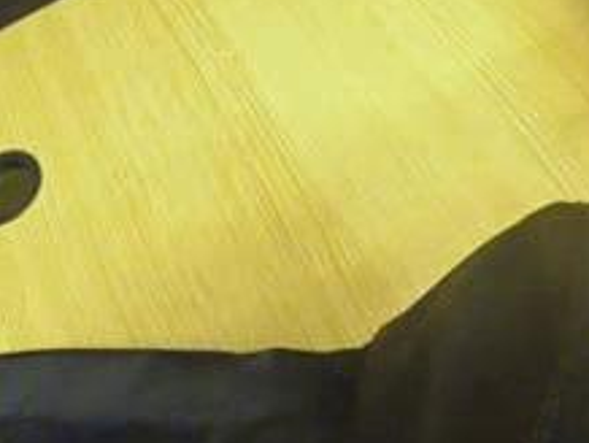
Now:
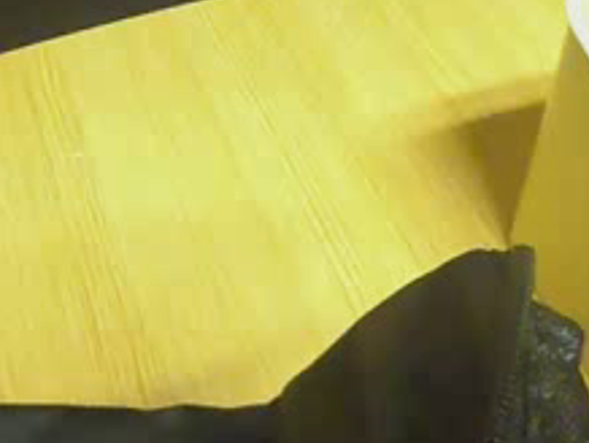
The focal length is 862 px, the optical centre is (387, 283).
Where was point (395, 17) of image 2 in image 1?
out of view
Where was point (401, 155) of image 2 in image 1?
[552, 2]
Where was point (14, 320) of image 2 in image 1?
[198, 225]
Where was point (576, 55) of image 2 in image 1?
out of view
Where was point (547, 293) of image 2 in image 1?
out of view
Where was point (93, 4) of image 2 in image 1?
out of view
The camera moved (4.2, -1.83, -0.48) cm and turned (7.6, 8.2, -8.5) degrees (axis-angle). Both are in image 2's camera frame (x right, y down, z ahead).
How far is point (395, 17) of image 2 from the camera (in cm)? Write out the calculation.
In image 1: out of view, so can't triangulate
Depth ≈ 59.5 cm
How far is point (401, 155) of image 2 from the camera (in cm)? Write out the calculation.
In image 1: (552, 2)
Lens distortion: too large to triangulate
Depth ≈ 53.2 cm
